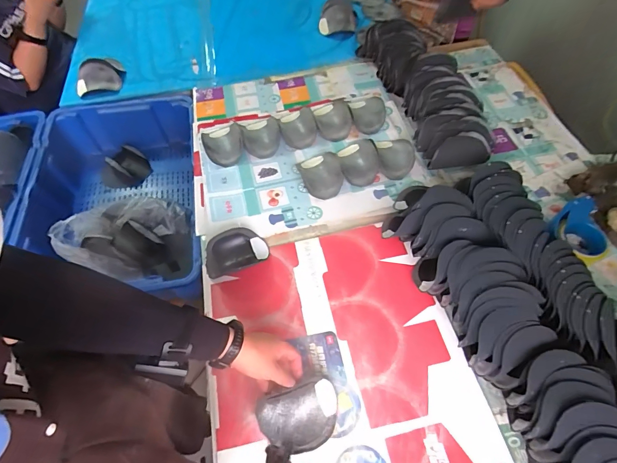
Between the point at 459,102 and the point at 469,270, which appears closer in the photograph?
the point at 469,270

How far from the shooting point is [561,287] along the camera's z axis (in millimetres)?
620

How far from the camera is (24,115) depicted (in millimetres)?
1100

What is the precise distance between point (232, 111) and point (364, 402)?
87.2cm

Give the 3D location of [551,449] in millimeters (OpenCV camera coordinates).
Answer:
(369, 331, 521)

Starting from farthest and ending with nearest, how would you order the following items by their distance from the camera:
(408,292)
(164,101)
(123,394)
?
(164,101) > (408,292) > (123,394)

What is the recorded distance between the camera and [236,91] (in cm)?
111.7

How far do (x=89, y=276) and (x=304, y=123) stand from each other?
2.355ft

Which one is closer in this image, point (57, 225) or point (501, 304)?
point (501, 304)

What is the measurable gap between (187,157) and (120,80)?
335 mm

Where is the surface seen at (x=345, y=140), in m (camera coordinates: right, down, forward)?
(0.102, -0.252, 0.954)

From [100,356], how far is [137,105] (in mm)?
980

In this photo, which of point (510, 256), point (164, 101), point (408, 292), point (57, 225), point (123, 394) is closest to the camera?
point (123, 394)

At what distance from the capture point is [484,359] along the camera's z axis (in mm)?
608

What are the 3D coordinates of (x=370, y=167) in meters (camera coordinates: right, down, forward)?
(0.159, -0.167, 0.889)

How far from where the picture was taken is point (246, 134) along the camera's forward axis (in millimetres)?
956

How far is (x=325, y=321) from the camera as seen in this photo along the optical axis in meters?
0.684

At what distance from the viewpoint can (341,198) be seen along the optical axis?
33.35 inches

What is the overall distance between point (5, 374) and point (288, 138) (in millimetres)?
818

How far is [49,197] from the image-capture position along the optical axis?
37.41 inches

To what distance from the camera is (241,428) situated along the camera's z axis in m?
0.585

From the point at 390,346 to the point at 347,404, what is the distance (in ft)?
0.436

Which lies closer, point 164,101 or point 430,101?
point 430,101
